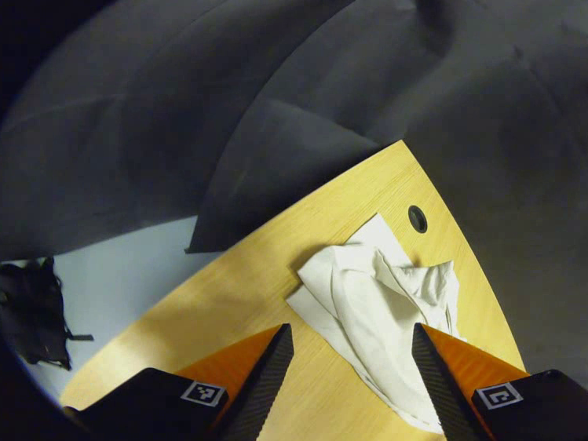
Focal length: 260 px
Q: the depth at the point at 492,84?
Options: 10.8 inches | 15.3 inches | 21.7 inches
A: 10.8 inches
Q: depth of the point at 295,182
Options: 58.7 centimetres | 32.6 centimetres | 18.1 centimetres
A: 58.7 centimetres
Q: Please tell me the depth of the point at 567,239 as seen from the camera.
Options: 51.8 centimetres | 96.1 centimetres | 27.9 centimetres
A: 27.9 centimetres
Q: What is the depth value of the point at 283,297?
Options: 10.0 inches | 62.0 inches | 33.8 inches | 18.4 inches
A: 10.0 inches
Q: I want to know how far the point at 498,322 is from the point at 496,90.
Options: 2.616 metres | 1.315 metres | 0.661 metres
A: 0.661 metres
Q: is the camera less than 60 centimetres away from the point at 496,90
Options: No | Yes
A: Yes
